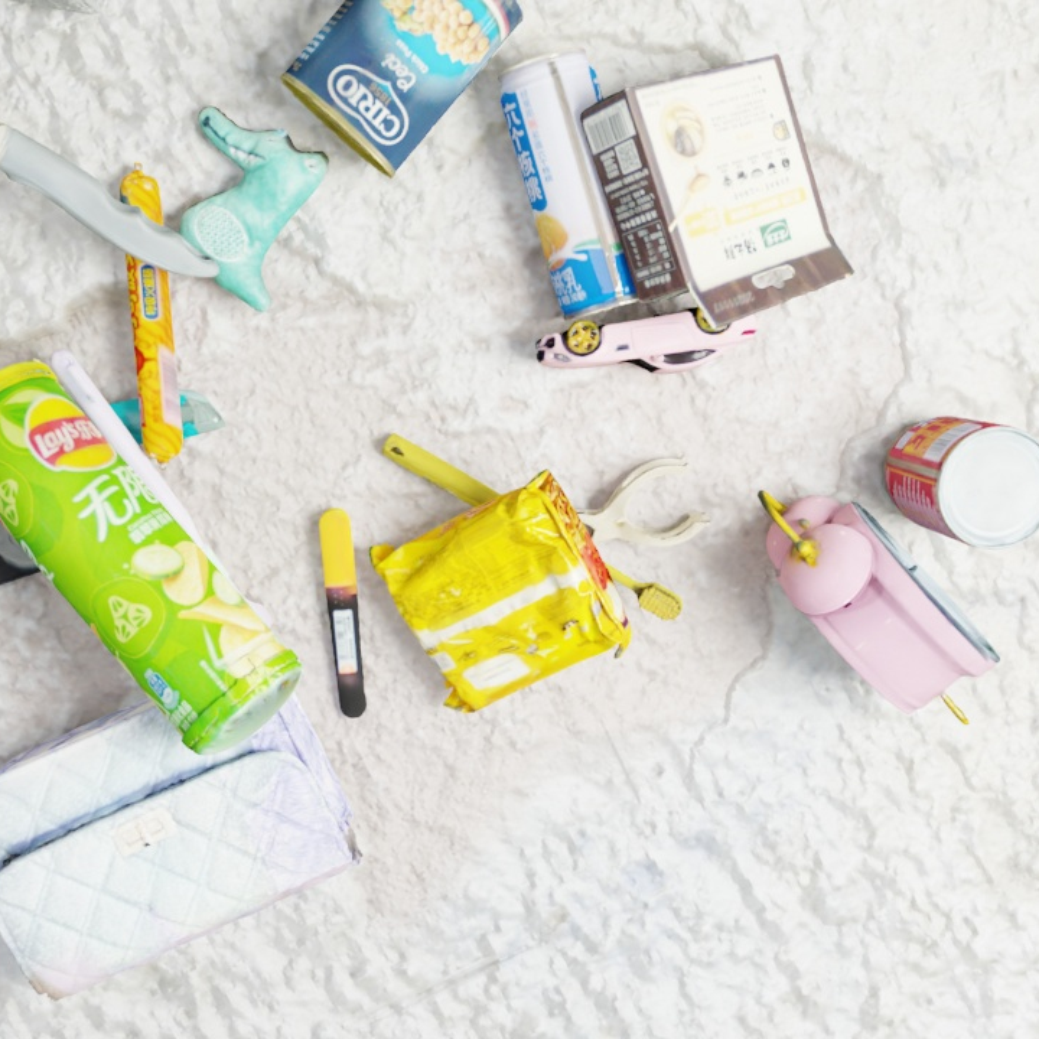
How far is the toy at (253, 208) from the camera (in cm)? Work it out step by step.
Opposite edges: (281, 129), (216, 282)
True size across the line of sight ≈ 8.9 cm
Size in pixels = √((281 - 216)² + (282 - 129)²) = 166 px
Focal length ≈ 1320 px
Distance from the camera = focal length × true size / size in pixels = 1320 × 8.9 / 166 = 70.8 cm
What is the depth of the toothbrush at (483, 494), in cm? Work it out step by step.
Opposite edges: (384, 437), (681, 611)
True size across the line of sight ≈ 19.1 cm
Size in pixels = √((681 - 384)² + (611 - 437)²) = 344 px
Distance from the camera = focal length × true size / size in pixels = 1320 × 19.1 / 344 = 73.3 cm
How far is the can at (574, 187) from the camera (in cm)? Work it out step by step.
Opposite edges: (541, 56), (605, 309)
True size across the line of sight ≈ 14.0 cm
Size in pixels = √((605 - 541)² + (309 - 56)²) = 261 px
Distance from the camera = focal length × true size / size in pixels = 1320 × 14.0 / 261 = 70.8 cm
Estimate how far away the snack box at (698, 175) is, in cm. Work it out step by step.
Opposite edges: (674, 78), (753, 313)
True size across the line of sight ≈ 13.0 cm
Size in pixels = √((753 - 674)² + (313 - 78)²) = 248 px
Distance from the camera = focal length × true size / size in pixels = 1320 × 13.0 / 248 = 69.2 cm
